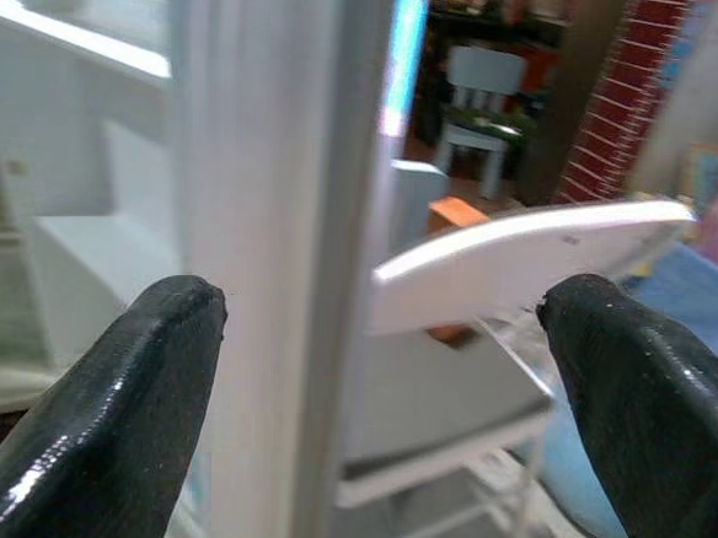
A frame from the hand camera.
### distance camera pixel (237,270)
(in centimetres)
Approx. 28.8 cm.

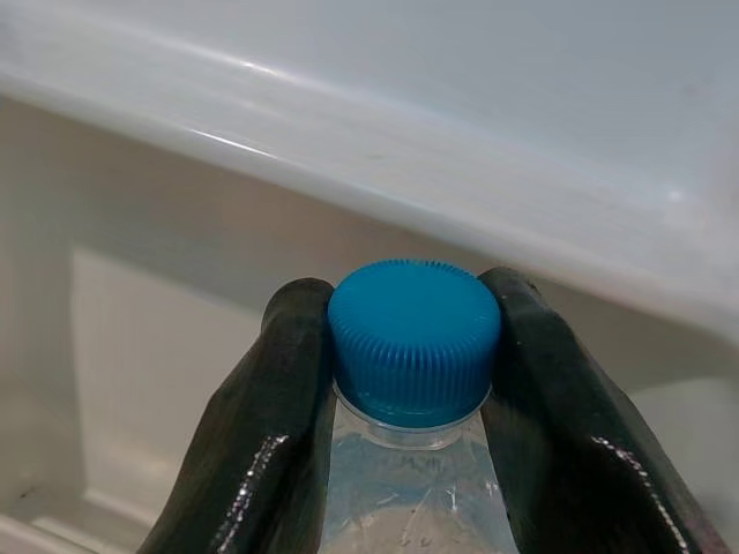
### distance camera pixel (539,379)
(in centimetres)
Approx. 6.5 cm.

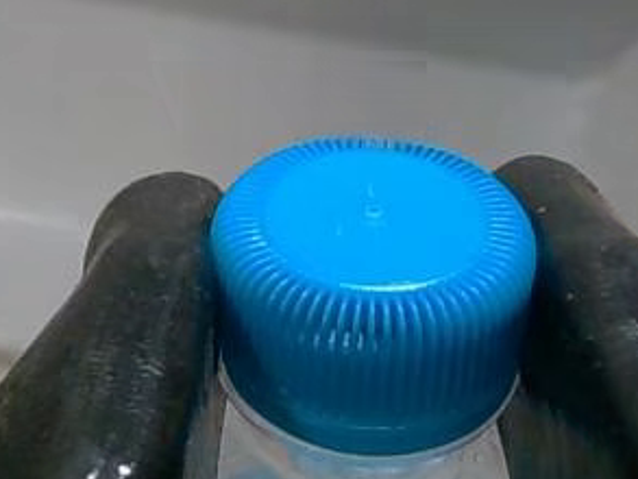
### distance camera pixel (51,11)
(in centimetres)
Approx. 32.4 cm.

